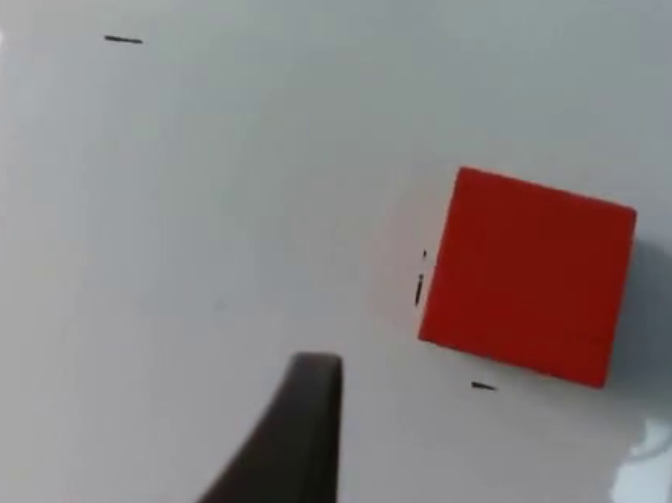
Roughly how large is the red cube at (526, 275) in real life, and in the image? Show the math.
True size ≈ 4.8 cm
Edge pixels: (440, 254), (620, 298)
Apparent size = sqrt((620 - 440)^2 + (298 - 254)^2) = 185 px
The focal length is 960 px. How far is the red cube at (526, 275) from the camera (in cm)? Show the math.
Depth = focal length * true size / apparent size = 960 * 4.8 / 185 = 24.9 cm
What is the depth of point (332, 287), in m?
0.31
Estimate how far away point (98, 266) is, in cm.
32.4
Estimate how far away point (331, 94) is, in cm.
32.9
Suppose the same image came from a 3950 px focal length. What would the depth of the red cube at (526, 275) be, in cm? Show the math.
Depth = focal length * true size / apparent size = 3950 * 4.8 / 185 = 102.5 cm
